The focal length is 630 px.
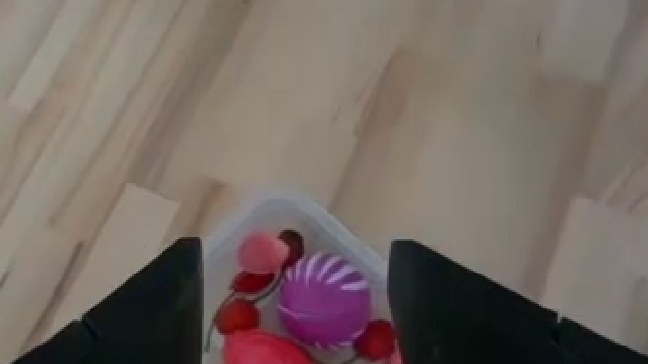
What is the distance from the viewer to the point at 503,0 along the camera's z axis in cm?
46.7

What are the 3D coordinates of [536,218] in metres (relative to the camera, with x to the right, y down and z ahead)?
(0.132, 0.023, 0.419)

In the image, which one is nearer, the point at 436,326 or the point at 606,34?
the point at 436,326

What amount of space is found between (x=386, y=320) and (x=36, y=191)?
0.837 ft

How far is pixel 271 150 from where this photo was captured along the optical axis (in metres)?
0.434

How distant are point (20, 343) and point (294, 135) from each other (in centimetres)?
23.0

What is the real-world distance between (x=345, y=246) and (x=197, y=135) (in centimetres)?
14.5

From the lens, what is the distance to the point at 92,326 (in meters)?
0.071

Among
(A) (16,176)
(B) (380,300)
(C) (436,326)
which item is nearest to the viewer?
(C) (436,326)

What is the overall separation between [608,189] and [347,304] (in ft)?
0.624

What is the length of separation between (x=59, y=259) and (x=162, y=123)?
0.389ft

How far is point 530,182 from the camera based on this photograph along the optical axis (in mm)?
426

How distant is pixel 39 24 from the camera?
468 mm

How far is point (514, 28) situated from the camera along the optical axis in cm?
46.0

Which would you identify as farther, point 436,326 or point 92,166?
point 92,166

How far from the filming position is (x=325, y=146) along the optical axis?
0.435 meters

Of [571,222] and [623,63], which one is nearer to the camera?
[571,222]

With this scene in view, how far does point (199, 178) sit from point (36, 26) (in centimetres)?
18.8

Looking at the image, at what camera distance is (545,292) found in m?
0.405

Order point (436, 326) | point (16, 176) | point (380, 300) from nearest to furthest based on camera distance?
point (436, 326) < point (380, 300) < point (16, 176)

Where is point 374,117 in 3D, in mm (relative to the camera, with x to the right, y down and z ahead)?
(33, -44, 440)

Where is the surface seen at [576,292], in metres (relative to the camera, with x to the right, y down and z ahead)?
(0.151, 0.067, 0.405)

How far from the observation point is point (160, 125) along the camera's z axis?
440 mm
